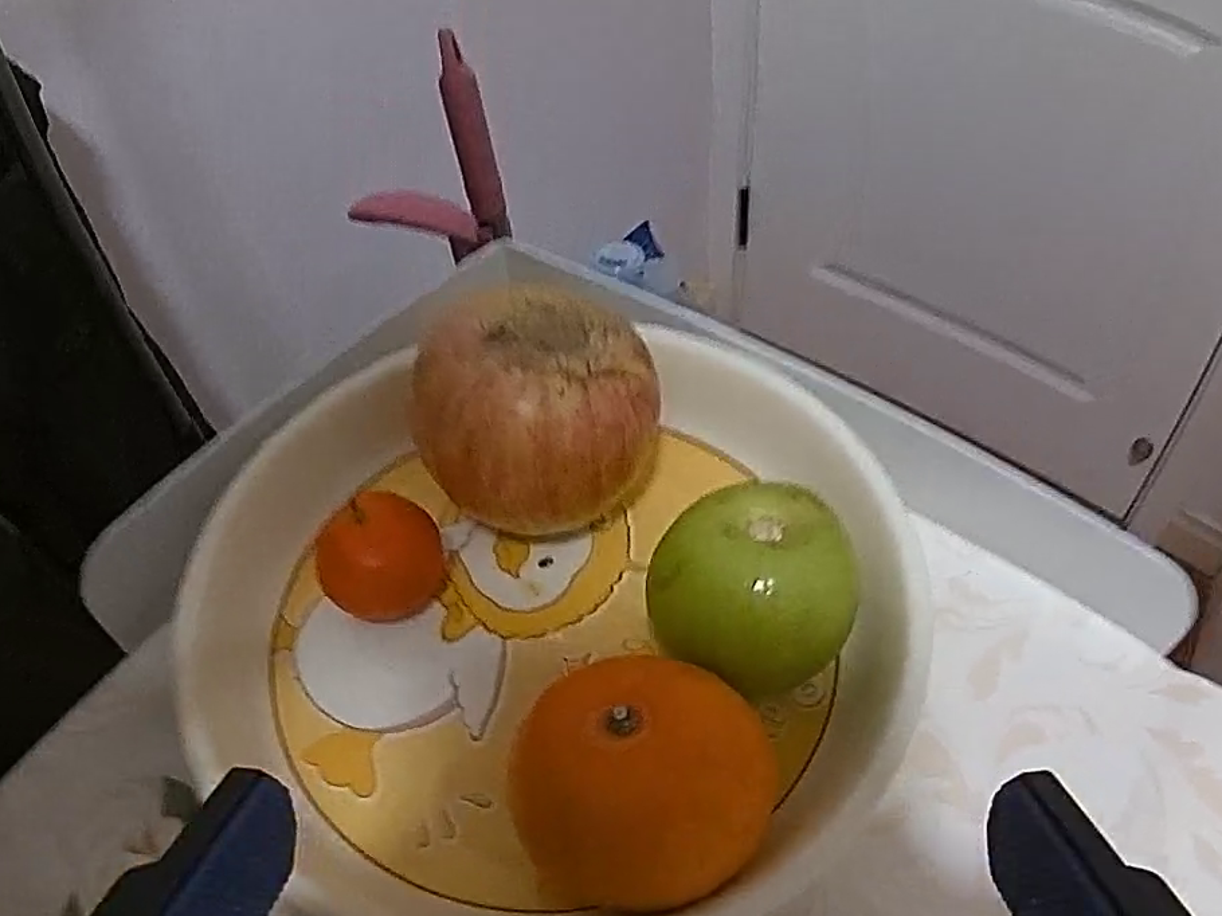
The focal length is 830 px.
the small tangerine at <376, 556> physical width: 36 millimetres.
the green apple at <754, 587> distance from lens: 183 millimetres.
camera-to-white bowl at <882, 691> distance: 190 millimetres.
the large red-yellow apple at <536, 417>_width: 68 millimetres.
